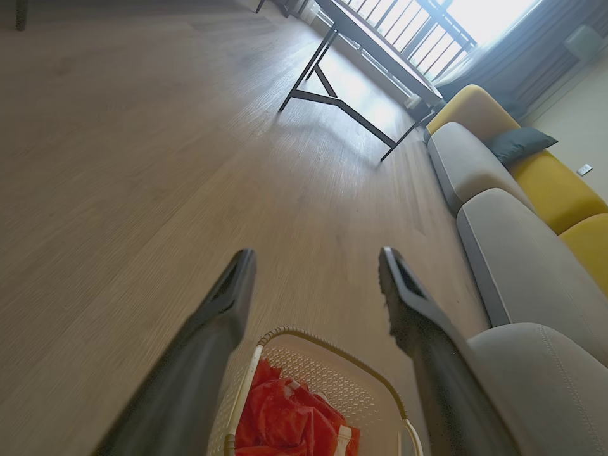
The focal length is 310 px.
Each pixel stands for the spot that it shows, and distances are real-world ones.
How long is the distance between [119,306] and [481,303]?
4.387 ft

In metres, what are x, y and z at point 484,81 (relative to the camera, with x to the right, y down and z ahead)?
(1.937, -1.581, 3.123)

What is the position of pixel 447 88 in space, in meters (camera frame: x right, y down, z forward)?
(1.568, -1.532, 3.237)

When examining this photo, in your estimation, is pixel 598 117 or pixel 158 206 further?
pixel 598 117

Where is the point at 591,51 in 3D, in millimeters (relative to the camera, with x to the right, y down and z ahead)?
(2723, -1675, 2595)

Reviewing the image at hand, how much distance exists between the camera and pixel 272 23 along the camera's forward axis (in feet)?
7.45

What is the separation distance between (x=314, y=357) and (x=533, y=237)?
1.21 meters

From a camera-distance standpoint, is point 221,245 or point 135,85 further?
point 135,85

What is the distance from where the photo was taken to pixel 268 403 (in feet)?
1.54

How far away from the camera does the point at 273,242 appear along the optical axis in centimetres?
83.0

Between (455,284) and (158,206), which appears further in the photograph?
(455,284)

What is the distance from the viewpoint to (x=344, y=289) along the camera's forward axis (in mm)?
871

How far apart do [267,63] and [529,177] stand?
198.3 centimetres

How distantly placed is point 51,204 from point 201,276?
0.29m

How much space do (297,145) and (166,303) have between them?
2.829ft

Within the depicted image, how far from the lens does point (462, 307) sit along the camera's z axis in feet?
3.90

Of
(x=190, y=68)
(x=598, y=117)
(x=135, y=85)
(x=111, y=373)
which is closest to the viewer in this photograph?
(x=111, y=373)

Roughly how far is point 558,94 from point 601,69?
14.99 inches

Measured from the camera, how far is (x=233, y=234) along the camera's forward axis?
77.2 centimetres

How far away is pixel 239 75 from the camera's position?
1379mm

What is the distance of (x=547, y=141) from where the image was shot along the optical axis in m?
2.20

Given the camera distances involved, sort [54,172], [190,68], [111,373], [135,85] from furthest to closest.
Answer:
[190,68]
[135,85]
[54,172]
[111,373]

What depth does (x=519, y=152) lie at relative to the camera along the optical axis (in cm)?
227.7
